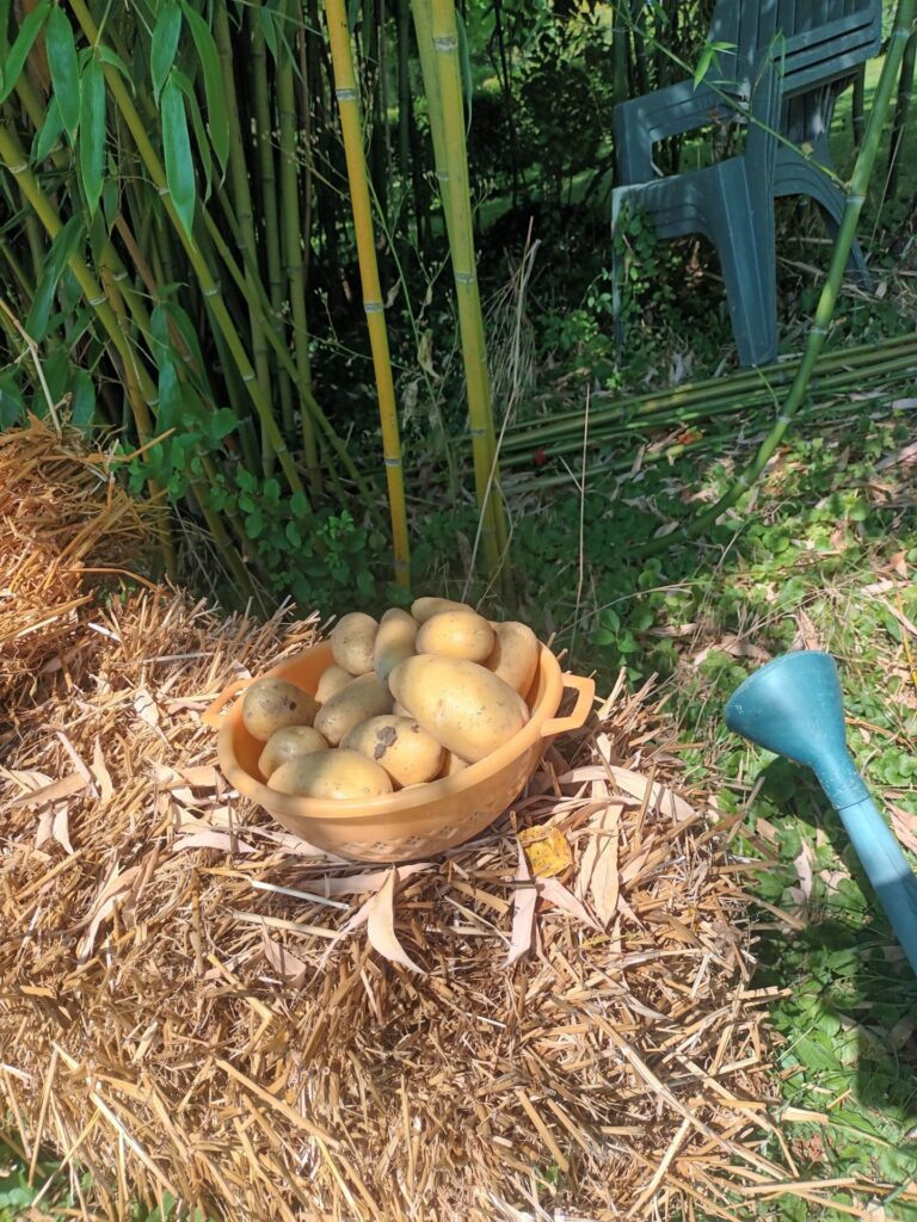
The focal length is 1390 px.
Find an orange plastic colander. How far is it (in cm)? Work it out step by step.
Position in the image: (406, 807)
Edge pixels: (234, 784), (582, 722)
Size in the image = sqrt((582 - 234)^2 + (784 - 722)^2) = 353 px
Physical size: about 30.2 cm
Depth = focal length * physical size / size in the image = 1390 * 30.2 / 353 = 118.9 cm
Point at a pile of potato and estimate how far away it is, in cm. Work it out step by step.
Position in the image: (397, 703)
Edge pixels: (259, 757), (539, 647)
Size in the image = sqrt((539 - 259)^2 + (757 - 647)^2) = 301 px
Physical size: about 26.3 cm
Depth = focal length * physical size / size in the image = 1390 * 26.3 / 301 = 121.5 cm
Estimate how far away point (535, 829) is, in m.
1.271
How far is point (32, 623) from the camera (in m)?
1.475
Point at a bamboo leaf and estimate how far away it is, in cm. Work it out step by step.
Position in the image: (177, 154)
Edge pixels: (168, 79), (189, 236)
Size in the image = sqrt((189 - 168)^2 + (236 - 79)^2) = 158 px
Physical size: about 13.9 cm
Depth = focal length * physical size / size in the image = 1390 * 13.9 / 158 = 122.3 cm
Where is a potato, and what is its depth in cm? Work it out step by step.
Position in the image: (460, 703)
Edge pixels: (394, 671), (516, 732)
Size in the image = sqrt((516 - 394)^2 + (732 - 671)^2) = 136 px
Physical size: about 11.6 cm
Depth = focal length * physical size / size in the image = 1390 * 11.6 / 136 = 118.6 cm
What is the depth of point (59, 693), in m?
1.509
